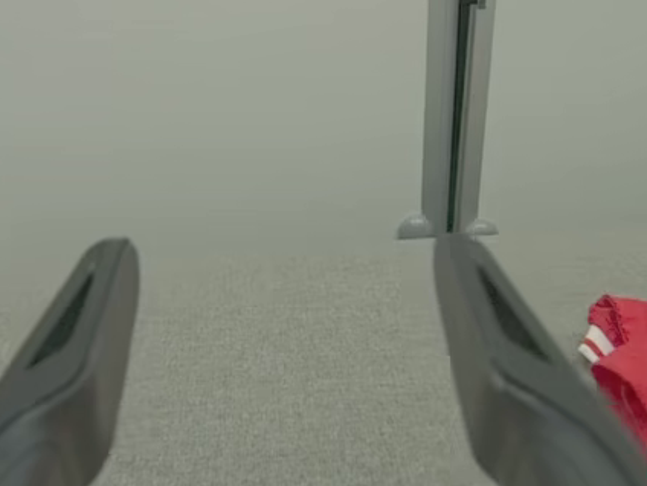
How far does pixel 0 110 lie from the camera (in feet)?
2.52

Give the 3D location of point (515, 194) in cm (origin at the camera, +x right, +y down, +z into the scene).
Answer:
(21.3, -5.4, 83.7)

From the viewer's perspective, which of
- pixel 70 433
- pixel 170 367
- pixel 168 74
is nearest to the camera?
pixel 70 433

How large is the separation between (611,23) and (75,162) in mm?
579

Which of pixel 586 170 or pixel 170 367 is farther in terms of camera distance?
pixel 586 170

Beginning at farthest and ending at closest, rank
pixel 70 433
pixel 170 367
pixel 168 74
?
1. pixel 168 74
2. pixel 170 367
3. pixel 70 433

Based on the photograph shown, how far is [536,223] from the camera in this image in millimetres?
854

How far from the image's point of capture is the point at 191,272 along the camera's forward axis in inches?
18.53

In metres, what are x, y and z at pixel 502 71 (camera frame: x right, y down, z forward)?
(0.186, -0.178, 0.773)

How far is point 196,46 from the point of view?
0.75 m

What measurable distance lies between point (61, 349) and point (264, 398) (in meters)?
0.27

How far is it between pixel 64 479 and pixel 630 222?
0.87 metres

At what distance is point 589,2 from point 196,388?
0.60 meters

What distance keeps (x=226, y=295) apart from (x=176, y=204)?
41.2 centimetres

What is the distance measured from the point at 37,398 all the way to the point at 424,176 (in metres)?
0.78

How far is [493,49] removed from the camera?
0.76 meters

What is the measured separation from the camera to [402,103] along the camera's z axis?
0.80m

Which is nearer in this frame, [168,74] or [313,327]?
[313,327]

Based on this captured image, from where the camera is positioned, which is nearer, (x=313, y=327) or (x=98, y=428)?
(x=98, y=428)

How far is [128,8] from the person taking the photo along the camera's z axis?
28.80 inches

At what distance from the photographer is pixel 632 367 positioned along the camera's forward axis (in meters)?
0.31

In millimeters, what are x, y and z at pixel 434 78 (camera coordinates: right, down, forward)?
(118, -174, 788)

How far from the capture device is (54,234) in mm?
835
